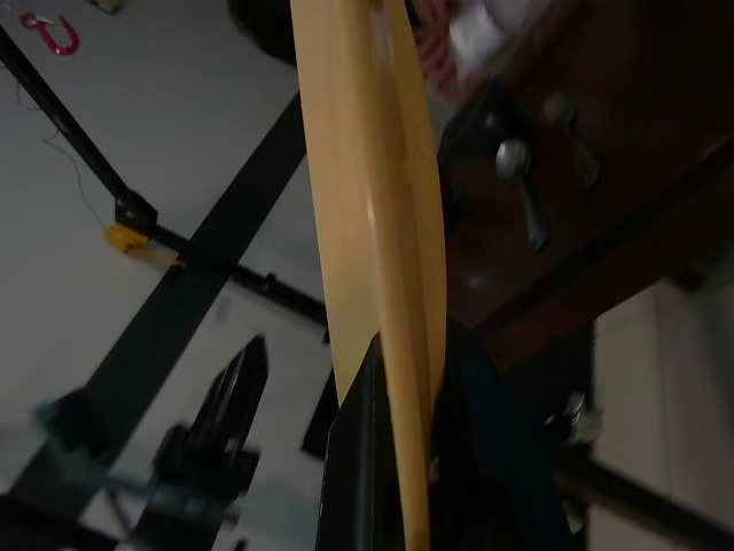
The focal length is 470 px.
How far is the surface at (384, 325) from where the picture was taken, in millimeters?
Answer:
About 64 millimeters.
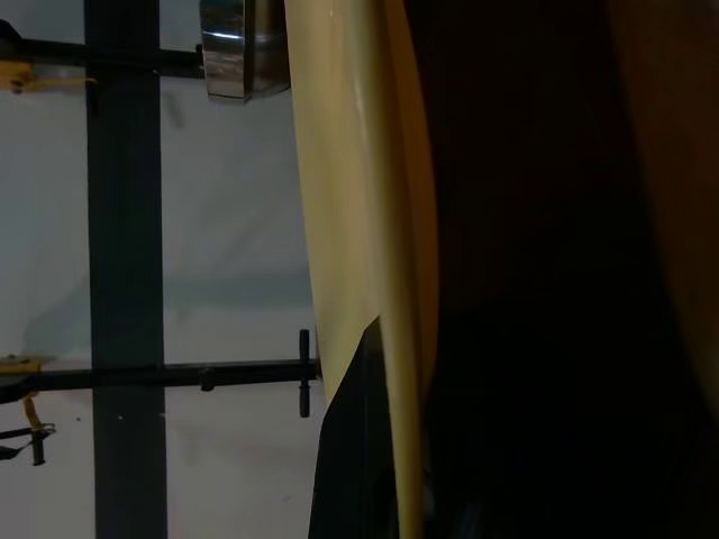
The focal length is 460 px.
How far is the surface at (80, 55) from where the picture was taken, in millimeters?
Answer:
About 923 millimeters.
